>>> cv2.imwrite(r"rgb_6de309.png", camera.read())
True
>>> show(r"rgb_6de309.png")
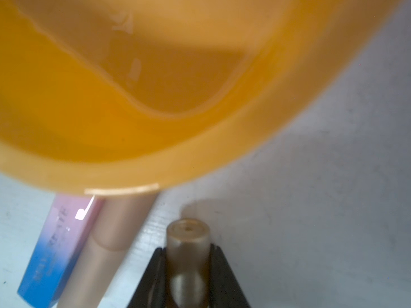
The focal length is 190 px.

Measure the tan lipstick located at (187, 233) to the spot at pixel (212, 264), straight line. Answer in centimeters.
1.7
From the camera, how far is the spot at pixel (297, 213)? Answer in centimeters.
9.5
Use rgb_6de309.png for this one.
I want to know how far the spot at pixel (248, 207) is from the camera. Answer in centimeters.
9.6
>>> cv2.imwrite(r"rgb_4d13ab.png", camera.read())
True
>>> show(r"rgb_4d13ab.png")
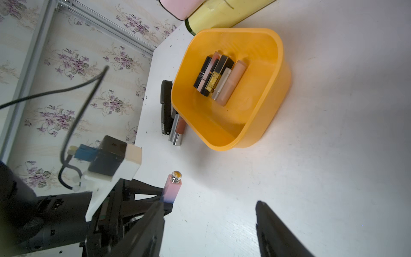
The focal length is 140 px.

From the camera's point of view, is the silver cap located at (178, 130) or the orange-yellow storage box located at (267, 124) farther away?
silver cap
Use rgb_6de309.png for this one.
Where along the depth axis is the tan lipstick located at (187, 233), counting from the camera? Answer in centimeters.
8.4
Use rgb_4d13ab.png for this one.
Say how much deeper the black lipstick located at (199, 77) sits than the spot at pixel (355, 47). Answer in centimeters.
19.0
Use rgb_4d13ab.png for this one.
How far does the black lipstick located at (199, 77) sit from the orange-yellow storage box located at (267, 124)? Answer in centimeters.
21.0
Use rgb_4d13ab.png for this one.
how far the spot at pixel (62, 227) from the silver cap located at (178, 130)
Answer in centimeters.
26.1
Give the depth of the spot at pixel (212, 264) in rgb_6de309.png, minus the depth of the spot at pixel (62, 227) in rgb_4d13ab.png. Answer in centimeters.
-8.2
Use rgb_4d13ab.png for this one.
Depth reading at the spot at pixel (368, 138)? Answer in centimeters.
14.5
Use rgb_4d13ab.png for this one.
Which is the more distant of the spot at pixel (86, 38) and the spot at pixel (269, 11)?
spot at pixel (86, 38)
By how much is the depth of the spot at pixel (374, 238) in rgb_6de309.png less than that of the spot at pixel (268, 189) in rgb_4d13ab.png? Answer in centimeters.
11.1
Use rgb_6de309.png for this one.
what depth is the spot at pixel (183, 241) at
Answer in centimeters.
7.9
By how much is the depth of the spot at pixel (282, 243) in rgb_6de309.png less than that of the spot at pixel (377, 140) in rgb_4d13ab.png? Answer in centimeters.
4.3
